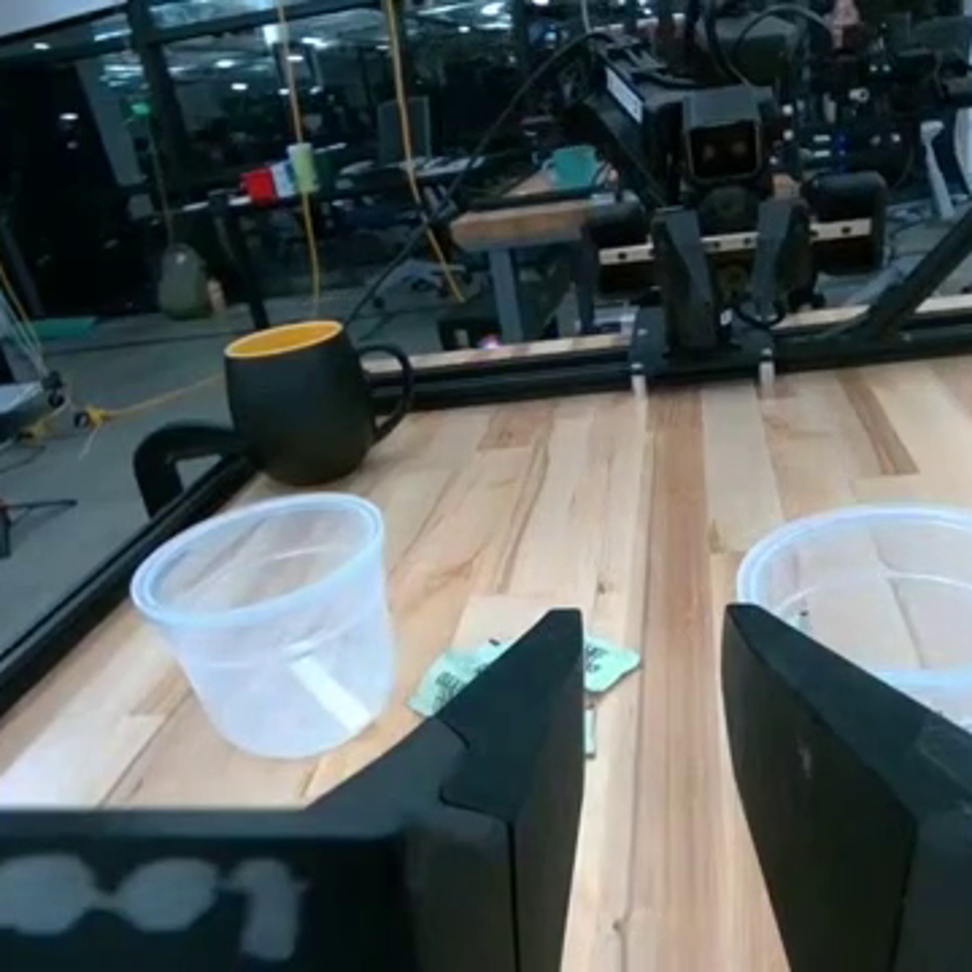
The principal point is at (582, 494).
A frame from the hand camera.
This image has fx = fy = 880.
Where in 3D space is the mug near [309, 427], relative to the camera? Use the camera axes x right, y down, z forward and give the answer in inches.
[-7.7, -1.9, 24.7]
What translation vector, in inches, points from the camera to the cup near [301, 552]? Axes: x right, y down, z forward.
[-5.2, 1.0, 16.3]
